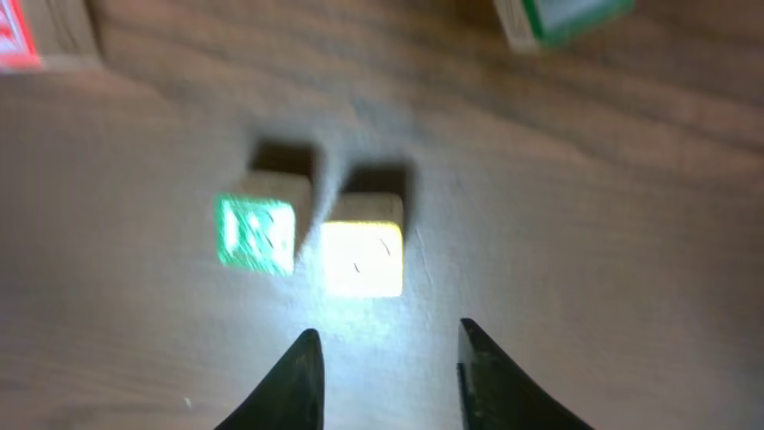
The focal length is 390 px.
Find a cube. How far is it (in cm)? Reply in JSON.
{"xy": [362, 232], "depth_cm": 14.3}
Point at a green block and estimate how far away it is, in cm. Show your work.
Position in the image: (256, 220)
Endpoints: (217, 229), (295, 239)
Apparent span = √((295 − 217)² + (239 − 229)²) = 79 px
True span ≈ 3.0 cm
Distance from the camera = focal length × true span ÷ apparent span = 390 × 3.0 ÷ 79 = 14.8 cm
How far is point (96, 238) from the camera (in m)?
0.189
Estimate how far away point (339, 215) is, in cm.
14.8
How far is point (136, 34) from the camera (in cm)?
15.1
